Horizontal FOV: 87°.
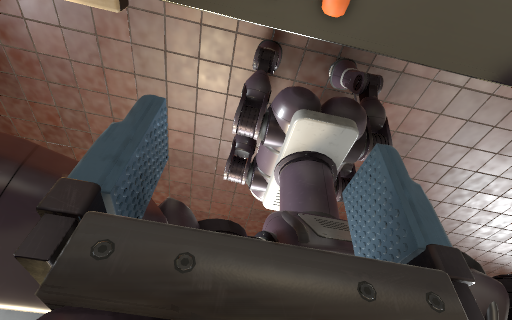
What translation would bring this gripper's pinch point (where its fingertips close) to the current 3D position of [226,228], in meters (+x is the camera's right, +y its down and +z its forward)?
(-0.043, 0.094, 0.219)

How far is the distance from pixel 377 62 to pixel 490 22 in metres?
1.006

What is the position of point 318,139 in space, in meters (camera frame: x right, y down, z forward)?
(0.175, -0.057, 0.750)

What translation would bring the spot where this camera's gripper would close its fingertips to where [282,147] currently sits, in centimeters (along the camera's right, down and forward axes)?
(7.5, -3.3, 67.8)

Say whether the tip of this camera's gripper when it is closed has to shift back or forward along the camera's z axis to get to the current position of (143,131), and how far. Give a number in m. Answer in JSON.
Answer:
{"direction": "back", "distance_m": 0.035}

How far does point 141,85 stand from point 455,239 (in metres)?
2.481

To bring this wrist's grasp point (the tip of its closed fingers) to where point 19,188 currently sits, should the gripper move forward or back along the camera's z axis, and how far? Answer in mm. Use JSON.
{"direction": "forward", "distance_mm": 55}

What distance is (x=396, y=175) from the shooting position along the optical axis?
0.356 feet

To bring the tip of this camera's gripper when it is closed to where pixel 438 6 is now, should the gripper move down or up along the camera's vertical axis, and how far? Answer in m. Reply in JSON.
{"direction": "up", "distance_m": 0.148}

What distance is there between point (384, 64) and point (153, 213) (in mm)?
1244

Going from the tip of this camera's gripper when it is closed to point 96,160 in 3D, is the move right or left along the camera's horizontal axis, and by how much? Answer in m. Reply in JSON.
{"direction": "left", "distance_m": 0.054}

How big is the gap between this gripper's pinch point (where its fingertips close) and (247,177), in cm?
83.6

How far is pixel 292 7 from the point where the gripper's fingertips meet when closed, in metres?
0.212

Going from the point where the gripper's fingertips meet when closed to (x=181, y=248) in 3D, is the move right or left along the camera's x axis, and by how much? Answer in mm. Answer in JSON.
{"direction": "left", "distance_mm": 22}

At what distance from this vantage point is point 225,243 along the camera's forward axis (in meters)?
0.065

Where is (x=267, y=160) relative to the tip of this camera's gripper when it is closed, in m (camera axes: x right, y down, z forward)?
(0.033, 0.006, 0.758)

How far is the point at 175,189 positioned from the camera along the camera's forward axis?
191.0 cm

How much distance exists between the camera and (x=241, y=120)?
79.6cm

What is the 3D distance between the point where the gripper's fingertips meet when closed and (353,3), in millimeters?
226

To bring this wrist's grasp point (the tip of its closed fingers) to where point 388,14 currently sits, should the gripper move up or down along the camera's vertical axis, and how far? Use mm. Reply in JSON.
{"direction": "up", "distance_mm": 144}
